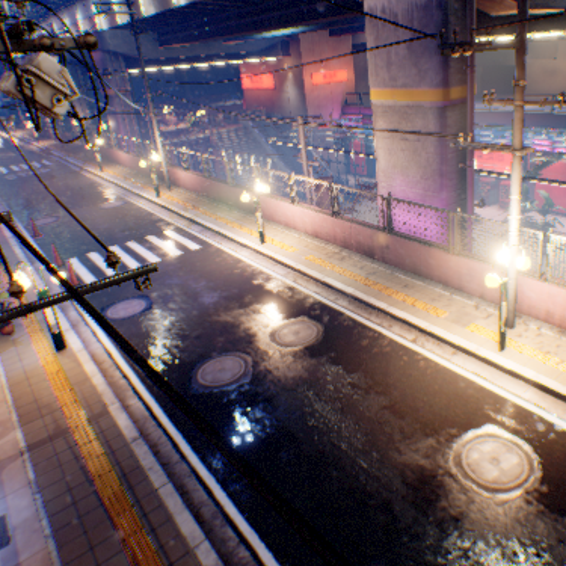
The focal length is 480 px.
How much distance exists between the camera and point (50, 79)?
426 cm

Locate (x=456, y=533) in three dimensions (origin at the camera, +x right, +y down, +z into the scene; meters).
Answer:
(2.50, 3.52, 6.97)

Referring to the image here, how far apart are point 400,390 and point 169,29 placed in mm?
33804

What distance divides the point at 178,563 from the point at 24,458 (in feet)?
13.3

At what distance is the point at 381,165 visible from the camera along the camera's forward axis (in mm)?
15738

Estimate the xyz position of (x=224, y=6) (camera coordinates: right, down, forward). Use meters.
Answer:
(-3.28, -15.71, 26.57)

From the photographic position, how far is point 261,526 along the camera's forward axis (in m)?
7.74

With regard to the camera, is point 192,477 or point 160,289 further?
point 160,289

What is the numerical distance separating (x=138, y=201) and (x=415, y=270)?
1783 cm

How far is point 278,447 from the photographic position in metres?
9.08

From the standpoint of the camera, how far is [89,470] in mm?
9129

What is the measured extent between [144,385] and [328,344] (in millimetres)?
4178

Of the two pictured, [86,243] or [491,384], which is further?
[86,243]

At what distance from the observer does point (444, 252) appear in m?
12.6

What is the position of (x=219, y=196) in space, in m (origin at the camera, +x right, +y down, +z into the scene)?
(-2.93, -4.24, 23.59)

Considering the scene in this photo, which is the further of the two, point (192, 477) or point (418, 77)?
point (418, 77)

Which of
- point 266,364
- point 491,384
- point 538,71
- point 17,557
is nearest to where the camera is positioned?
point 17,557

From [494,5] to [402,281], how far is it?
8603 millimetres

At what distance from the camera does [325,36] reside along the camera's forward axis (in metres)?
44.7

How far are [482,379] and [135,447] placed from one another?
6728mm

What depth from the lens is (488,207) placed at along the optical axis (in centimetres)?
3579

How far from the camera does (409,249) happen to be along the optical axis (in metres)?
13.6

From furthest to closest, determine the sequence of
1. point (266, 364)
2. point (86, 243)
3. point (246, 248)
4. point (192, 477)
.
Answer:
point (86, 243) > point (246, 248) > point (266, 364) > point (192, 477)
